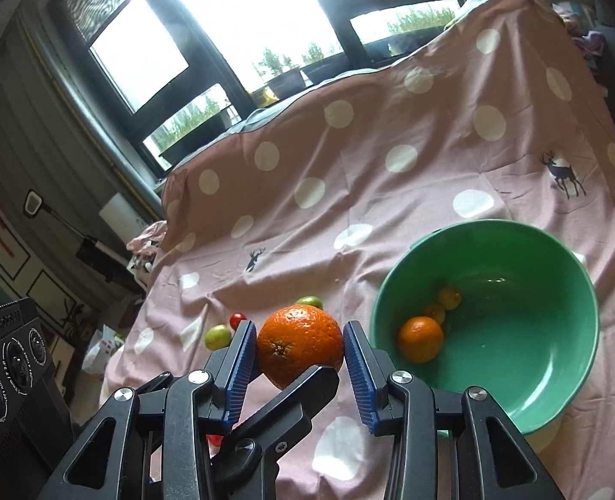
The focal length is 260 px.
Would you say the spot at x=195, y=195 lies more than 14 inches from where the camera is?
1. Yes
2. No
1
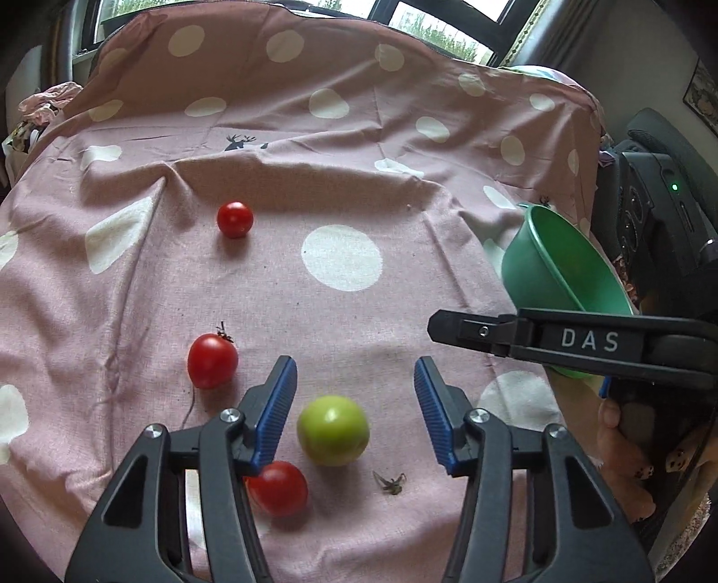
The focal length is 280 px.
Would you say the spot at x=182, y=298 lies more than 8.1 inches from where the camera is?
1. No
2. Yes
1
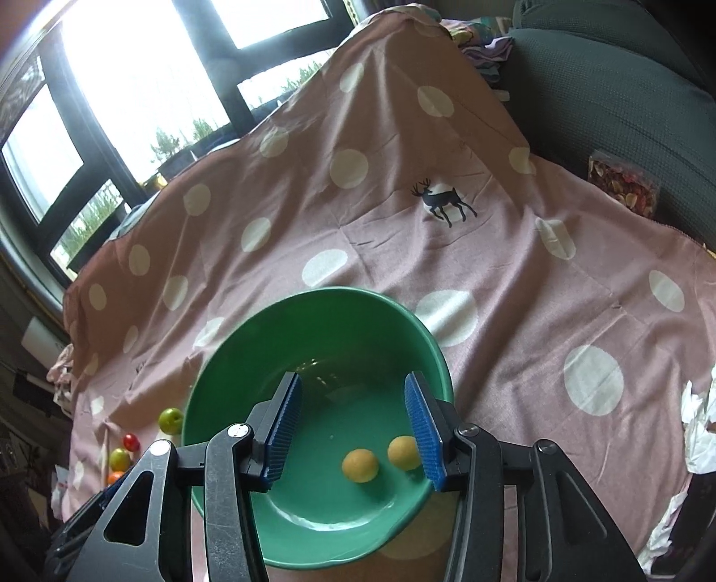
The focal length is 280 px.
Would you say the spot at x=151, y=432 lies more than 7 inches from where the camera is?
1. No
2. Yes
2
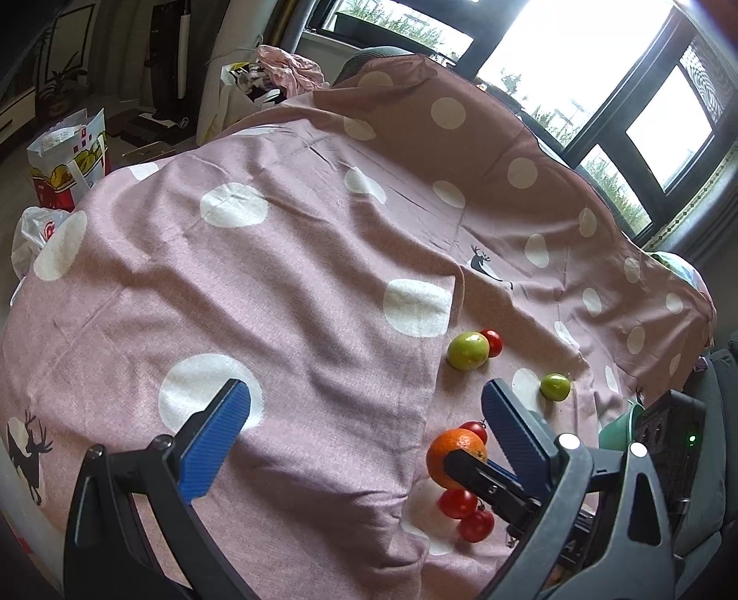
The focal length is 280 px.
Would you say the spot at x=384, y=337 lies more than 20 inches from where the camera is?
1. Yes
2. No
2
